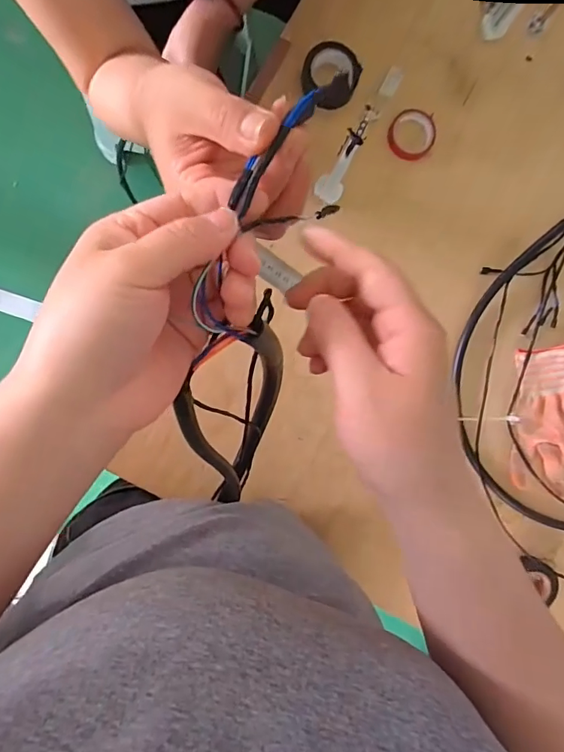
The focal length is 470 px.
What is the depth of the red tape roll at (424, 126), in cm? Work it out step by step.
Endpoints: (411, 108), (411, 162)
True span ≈ 5.7 cm
Span in the image = 162 − 108 = 54 px
Distance from the camera = focal length × true span ÷ span in the image = 470 × 5.7 ÷ 54 = 49.6 cm
